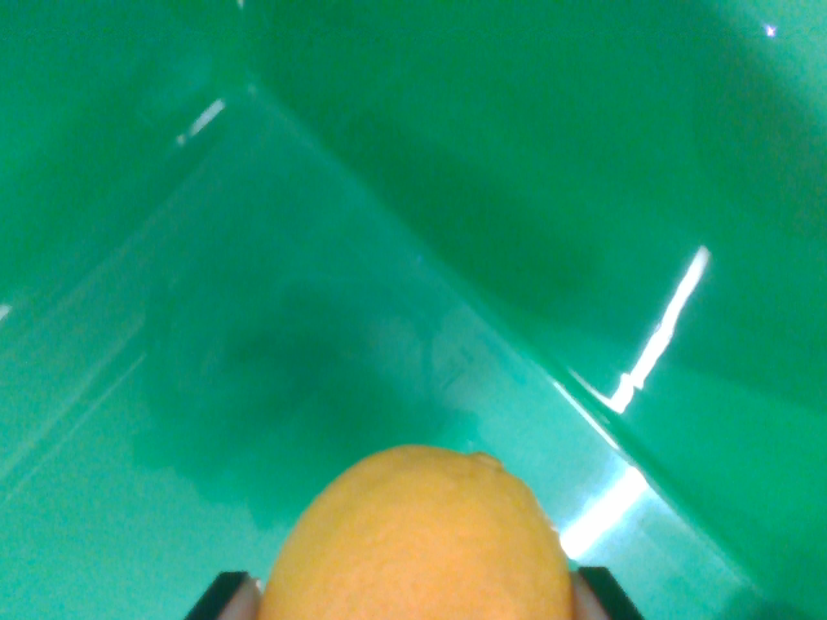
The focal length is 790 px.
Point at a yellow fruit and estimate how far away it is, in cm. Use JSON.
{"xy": [423, 532], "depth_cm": 12.0}
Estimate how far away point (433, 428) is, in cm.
21.1
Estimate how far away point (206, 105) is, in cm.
19.5
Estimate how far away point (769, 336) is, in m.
0.131
